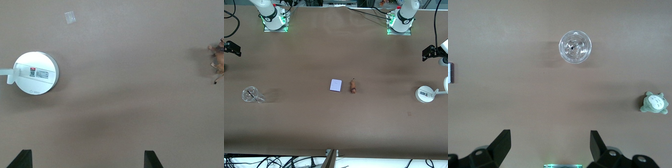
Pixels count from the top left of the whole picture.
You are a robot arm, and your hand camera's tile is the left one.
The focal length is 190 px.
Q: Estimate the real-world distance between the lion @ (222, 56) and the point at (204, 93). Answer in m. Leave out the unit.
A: 0.120
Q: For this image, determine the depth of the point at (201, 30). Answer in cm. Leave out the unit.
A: 54.2
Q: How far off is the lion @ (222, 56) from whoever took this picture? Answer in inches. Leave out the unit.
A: 20.2
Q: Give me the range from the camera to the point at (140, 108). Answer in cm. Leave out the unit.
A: 56.9
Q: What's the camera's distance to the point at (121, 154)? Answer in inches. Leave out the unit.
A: 23.2
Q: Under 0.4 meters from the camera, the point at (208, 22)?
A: Nope
